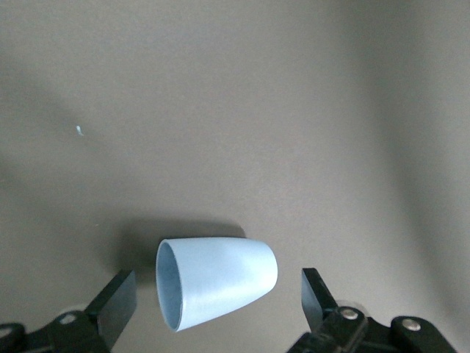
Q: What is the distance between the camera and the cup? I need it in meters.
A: 0.242
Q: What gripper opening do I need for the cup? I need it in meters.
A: 0.070
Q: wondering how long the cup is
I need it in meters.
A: 0.119
